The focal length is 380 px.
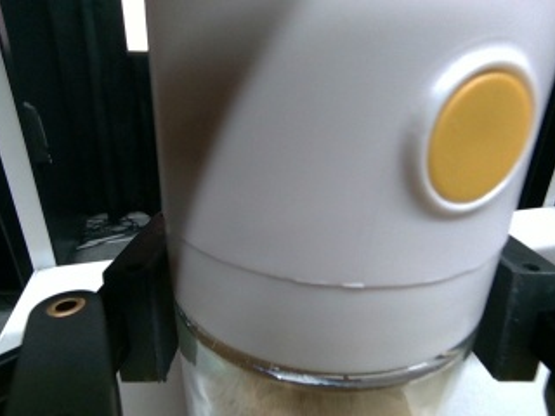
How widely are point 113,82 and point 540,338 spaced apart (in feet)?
6.217

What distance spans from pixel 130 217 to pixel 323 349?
1.974 meters

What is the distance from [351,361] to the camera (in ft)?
0.205

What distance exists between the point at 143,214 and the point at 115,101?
56.1cm

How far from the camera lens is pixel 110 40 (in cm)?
163.7

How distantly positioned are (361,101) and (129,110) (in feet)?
6.197

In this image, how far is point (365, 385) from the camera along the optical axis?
0.065m

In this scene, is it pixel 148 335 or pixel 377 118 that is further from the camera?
pixel 148 335

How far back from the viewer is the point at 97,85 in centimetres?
167.7

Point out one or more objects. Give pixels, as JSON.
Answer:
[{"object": "jar", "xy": [325, 174]}]

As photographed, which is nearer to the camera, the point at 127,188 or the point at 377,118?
the point at 377,118

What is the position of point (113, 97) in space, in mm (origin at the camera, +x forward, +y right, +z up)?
(1709, -748, 503)

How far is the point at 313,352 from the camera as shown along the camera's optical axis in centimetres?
6.2

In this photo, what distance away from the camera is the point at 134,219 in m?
1.874

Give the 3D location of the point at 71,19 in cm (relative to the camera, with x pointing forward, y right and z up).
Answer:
(158.0, -87.1, 79.7)

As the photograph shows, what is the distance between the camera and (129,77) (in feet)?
5.569

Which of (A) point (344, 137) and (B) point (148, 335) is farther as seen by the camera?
(B) point (148, 335)

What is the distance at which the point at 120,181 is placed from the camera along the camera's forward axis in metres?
1.844
